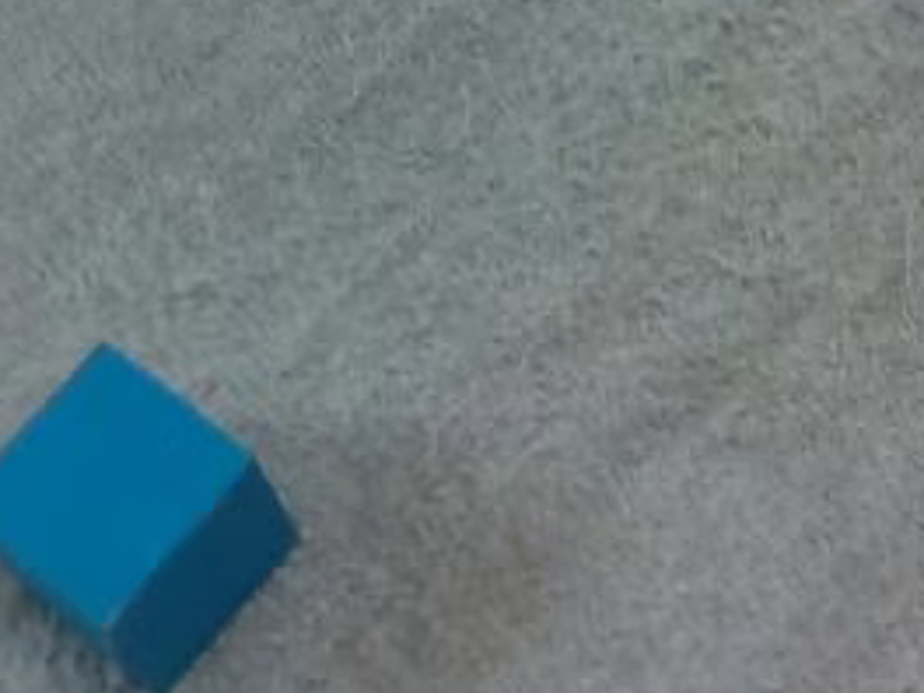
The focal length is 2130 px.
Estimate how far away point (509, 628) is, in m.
0.304
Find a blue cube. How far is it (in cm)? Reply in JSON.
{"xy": [124, 502], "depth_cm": 28.3}
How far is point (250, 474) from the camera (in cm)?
28.7
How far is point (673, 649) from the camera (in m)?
0.300
